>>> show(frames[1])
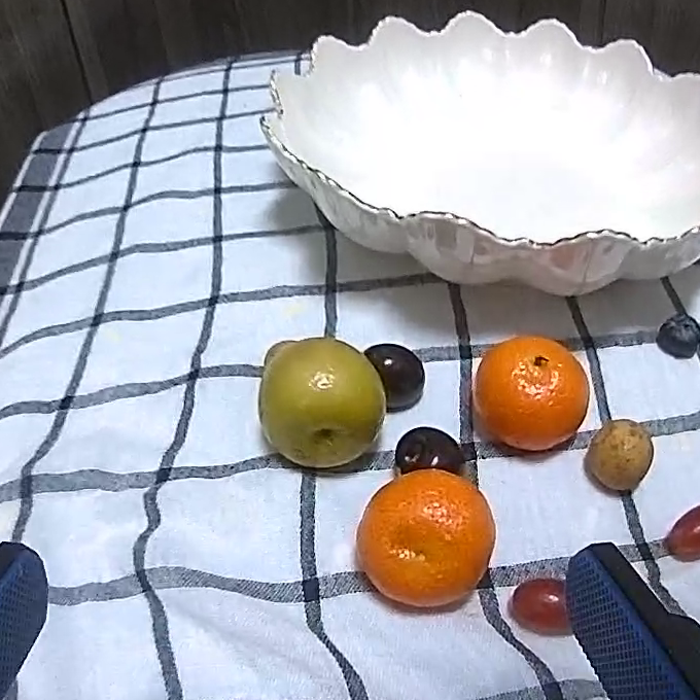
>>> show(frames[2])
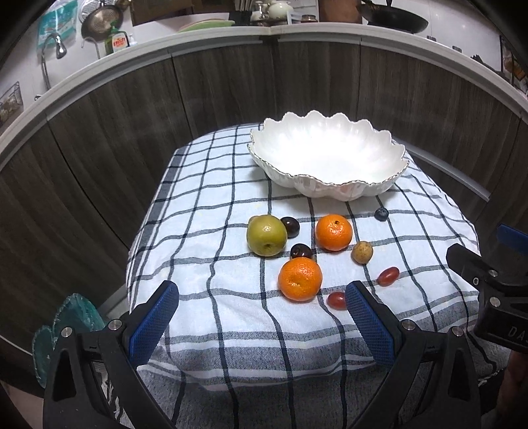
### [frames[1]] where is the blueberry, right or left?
right

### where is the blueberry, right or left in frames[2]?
right

